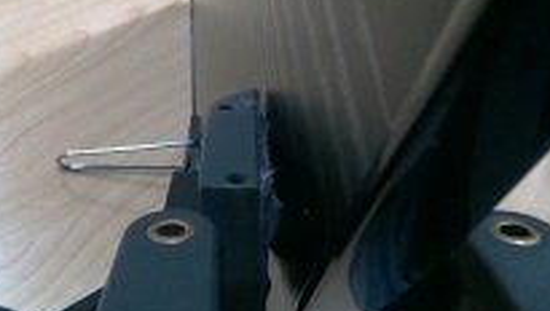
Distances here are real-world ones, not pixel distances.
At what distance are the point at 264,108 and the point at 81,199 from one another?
197 mm

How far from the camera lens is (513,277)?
70 millimetres

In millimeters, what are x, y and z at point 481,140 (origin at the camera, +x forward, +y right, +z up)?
(53, 18, 1)

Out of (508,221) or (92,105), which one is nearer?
(508,221)

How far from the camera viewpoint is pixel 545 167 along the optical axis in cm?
50.0

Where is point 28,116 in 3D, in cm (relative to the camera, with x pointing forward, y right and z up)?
(30.5, -13.3, 2.1)

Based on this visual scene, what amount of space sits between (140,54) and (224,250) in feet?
0.977

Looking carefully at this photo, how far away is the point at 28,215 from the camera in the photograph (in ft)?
0.910

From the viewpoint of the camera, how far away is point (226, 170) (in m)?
0.089

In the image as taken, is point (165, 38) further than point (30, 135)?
Yes

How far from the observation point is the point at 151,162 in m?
0.326

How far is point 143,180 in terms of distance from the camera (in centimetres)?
31.8

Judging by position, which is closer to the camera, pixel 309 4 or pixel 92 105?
pixel 309 4

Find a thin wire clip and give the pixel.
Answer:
(122, 156)

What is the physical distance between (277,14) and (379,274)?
0.187ft

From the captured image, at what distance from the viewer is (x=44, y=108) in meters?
0.312

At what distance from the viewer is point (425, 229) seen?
65 millimetres

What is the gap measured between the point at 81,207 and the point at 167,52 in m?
0.129
